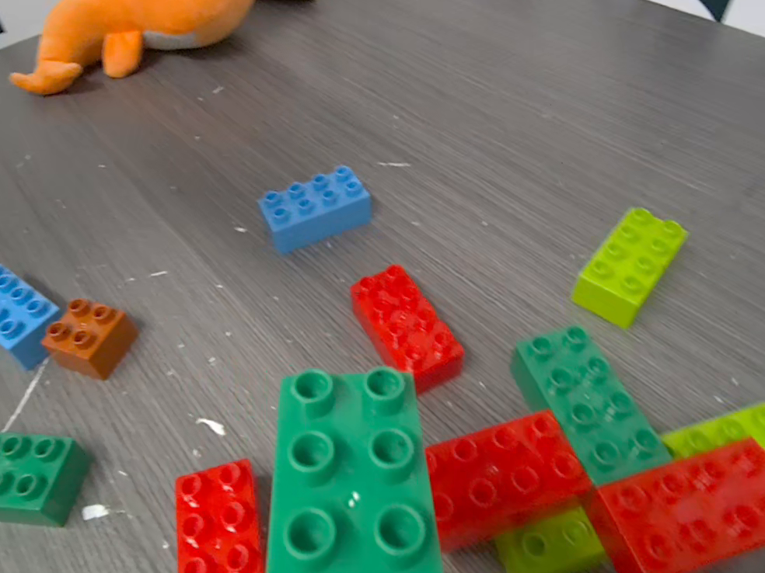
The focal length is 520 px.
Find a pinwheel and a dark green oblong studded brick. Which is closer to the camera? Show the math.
Pinwheel: at (696, 512), depth ≈ 17.9 cm
Dark green oblong studded brick: at (354, 497), depth ≈ 9.6 cm
Depths: 9.6 < 17.9
Closer: dark green oblong studded brick
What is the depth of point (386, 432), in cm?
10.1
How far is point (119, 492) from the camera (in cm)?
24.0
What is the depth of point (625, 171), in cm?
35.2
